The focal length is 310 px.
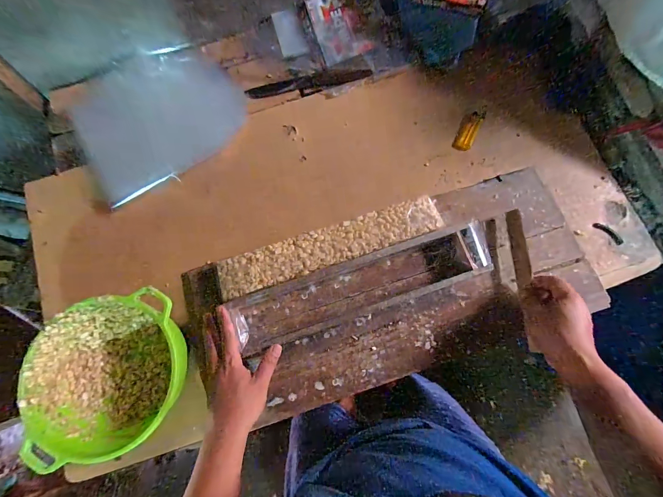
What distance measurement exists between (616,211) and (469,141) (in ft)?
0.90

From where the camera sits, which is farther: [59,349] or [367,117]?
[367,117]

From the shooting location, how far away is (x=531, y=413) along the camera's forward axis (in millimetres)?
415

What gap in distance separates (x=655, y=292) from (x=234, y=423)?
85.6 cm

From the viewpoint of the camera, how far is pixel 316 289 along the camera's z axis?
0.52 m

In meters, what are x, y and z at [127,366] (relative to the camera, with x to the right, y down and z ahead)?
(-0.328, 0.189, 0.499)

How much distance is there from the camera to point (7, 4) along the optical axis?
51.4 centimetres

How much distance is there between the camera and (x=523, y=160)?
0.57 metres

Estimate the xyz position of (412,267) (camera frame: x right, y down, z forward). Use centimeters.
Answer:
(13.6, 3.0, 51.8)

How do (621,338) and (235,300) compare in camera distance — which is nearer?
(235,300)

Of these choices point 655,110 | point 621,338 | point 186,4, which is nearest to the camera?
point 655,110

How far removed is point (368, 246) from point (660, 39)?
547mm

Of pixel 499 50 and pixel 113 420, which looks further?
pixel 499 50

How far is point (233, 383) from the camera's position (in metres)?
0.42

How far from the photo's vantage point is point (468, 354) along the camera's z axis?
0.48 metres

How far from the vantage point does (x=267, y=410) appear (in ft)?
1.57

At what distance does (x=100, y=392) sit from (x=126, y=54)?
62.3 centimetres

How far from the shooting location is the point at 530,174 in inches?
21.78

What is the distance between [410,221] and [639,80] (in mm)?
486

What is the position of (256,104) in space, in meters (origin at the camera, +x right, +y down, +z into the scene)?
(-0.150, -0.290, 0.620)

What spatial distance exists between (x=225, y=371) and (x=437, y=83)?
0.63 m

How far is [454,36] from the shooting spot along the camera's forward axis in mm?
563

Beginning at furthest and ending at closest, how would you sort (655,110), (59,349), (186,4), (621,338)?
1. (621,338)
2. (186,4)
3. (655,110)
4. (59,349)
